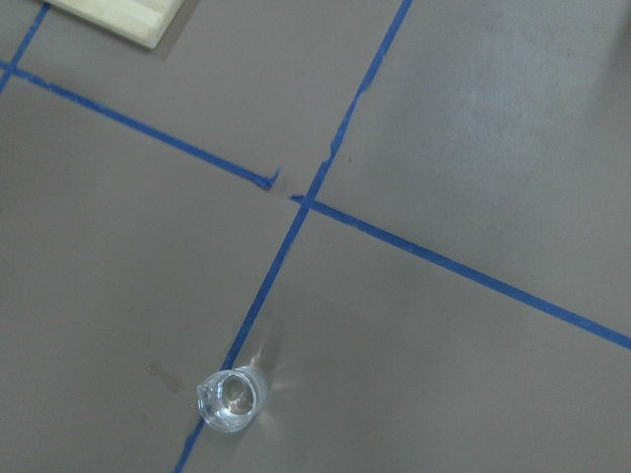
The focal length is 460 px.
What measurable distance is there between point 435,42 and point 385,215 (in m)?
0.192

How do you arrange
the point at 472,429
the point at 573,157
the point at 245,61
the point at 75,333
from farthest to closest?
the point at 245,61 → the point at 75,333 → the point at 573,157 → the point at 472,429

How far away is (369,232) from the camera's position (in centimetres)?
45.0

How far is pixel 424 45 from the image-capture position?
47.7 cm

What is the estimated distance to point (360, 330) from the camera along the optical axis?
0.434 meters

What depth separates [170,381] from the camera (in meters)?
0.447

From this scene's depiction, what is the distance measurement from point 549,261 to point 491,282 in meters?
0.057

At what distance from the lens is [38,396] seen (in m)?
0.461

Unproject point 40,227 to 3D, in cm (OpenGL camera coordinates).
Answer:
(-29.9, 0.8, -49.3)

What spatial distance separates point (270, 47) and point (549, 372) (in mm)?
428

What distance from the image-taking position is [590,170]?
0.435 m

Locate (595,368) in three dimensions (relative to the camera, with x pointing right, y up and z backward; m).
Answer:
(0.249, -0.119, -0.405)

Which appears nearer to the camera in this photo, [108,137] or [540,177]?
[540,177]

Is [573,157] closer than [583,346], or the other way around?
[583,346]

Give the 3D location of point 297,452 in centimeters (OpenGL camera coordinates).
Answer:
(-1.8, -20.2, -42.2)

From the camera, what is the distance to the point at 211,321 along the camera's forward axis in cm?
45.3

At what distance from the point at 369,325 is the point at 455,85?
259 millimetres

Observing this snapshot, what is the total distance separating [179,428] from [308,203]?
25.1 cm

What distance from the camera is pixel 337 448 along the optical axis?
419 mm

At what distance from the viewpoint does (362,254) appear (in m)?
0.447

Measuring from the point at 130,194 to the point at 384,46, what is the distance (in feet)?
1.024

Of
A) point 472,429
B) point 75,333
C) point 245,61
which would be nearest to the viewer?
point 472,429
